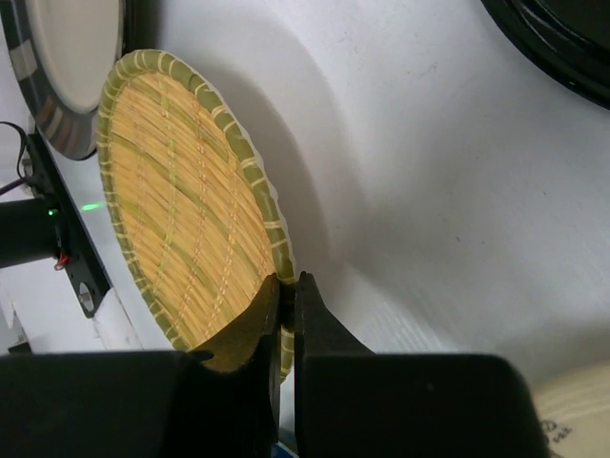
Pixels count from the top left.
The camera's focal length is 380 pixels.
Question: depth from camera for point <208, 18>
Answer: It's roughly 6.9 inches from the lens.

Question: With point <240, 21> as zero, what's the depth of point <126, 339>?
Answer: That's about 7.3 inches.

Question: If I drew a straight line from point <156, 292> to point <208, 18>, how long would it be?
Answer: approx 6.4 inches

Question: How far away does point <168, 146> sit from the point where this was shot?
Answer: The camera is 7.7 inches from point <168, 146>.

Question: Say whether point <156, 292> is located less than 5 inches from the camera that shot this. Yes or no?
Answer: No.

